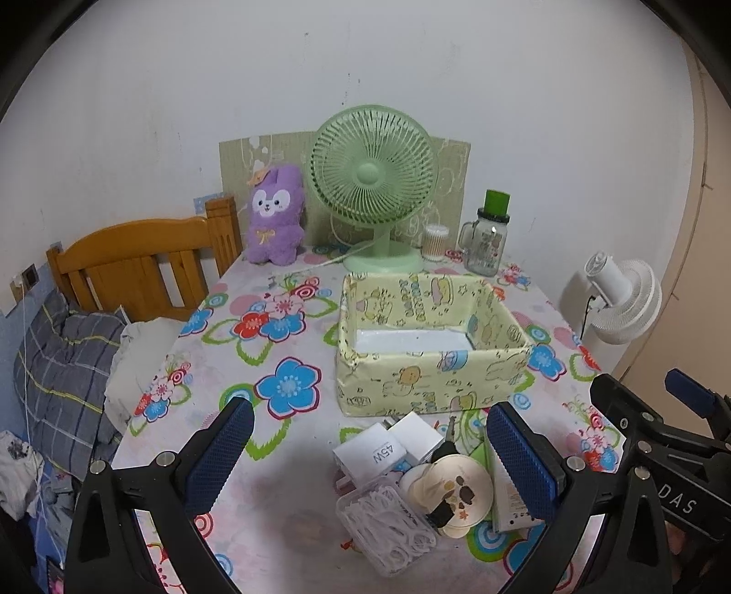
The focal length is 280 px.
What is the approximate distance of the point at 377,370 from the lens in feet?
0.796

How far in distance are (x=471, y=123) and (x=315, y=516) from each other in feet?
2.492

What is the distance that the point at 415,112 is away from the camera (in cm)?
49.7

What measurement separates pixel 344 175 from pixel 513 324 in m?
0.328

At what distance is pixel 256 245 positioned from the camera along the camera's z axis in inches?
22.25

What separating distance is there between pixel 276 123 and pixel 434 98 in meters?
0.359

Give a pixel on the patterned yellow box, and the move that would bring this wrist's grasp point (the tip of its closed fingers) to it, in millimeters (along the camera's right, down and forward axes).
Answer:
(411, 296), offset (58, -65, 247)

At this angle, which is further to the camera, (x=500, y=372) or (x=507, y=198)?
(x=507, y=198)

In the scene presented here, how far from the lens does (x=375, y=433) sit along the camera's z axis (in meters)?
0.258

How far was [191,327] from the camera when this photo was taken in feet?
1.345

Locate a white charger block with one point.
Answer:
(371,453)

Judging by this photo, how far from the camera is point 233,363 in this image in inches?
13.98

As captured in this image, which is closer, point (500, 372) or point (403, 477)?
point (403, 477)

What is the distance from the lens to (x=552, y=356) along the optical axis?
38.1cm

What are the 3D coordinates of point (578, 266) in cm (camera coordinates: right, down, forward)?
(69.5, -17.5, 73.1)

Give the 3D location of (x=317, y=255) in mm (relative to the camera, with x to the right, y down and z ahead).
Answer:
(-118, -149, 636)

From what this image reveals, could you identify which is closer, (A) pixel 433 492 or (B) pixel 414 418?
(A) pixel 433 492

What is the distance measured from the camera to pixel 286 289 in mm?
510

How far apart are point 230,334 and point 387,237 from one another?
358 millimetres
